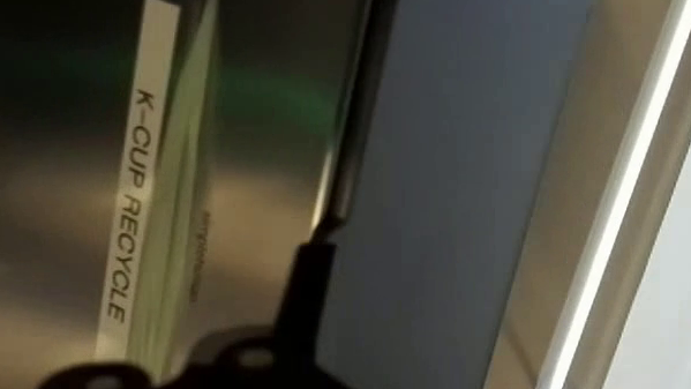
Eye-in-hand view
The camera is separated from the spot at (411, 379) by 10.3 in.
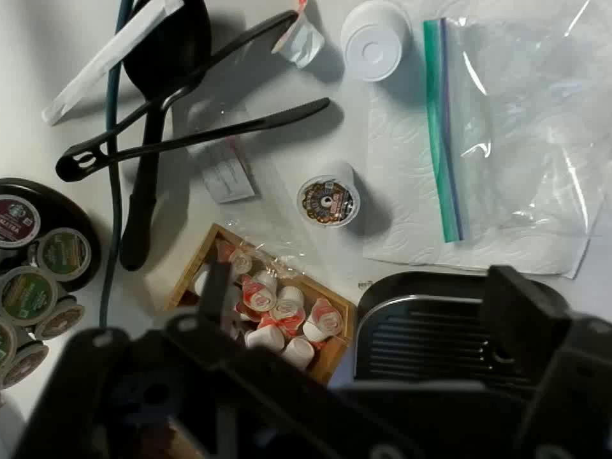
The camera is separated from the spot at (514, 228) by 16.1 in.
